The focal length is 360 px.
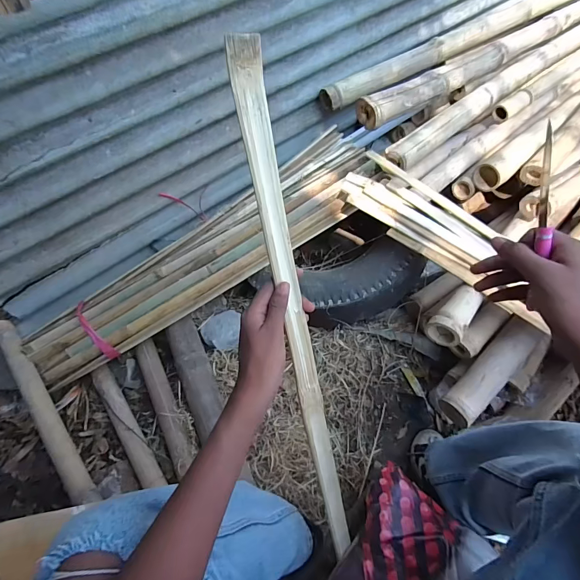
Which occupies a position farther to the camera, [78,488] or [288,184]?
[288,184]

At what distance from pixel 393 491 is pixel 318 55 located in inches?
42.48

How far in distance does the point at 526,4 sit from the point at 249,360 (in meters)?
1.648

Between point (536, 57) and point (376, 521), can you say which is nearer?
point (376, 521)

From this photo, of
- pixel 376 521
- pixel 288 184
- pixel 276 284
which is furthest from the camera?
pixel 288 184

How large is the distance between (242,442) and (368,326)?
658 mm

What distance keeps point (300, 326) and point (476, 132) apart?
2.895 feet

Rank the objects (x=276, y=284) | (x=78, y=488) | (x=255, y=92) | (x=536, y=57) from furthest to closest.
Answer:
(x=536, y=57)
(x=78, y=488)
(x=276, y=284)
(x=255, y=92)

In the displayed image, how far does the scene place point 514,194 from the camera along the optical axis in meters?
0.990

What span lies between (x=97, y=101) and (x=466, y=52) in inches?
43.57

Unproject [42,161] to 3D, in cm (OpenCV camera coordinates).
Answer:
(-53.5, -27.8, 77.9)

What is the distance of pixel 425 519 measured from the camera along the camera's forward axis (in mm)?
536

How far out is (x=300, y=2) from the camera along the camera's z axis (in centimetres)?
89.8

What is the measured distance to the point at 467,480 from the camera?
569mm

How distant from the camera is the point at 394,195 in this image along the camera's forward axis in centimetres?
80.5

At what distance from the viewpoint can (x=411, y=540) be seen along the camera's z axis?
520mm

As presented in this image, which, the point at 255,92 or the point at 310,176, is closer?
the point at 255,92

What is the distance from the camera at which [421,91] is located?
0.931m

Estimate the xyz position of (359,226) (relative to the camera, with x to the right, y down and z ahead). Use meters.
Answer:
(0.246, -0.223, 1.267)

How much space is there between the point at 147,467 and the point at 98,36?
0.896 meters

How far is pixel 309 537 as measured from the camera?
0.622m

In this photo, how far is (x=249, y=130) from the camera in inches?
13.39

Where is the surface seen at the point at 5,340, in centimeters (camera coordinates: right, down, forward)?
(-69.3, 12.3, 87.7)
